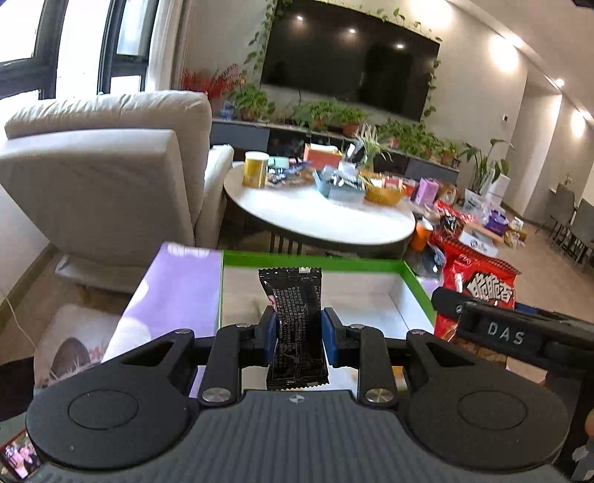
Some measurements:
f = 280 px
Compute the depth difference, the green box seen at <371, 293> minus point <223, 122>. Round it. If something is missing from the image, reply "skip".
-165 centimeters

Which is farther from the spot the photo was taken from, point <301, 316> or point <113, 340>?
point <113, 340>

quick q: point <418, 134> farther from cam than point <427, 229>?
yes

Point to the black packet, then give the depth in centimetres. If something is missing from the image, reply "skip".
<296, 327>, 14 centimeters

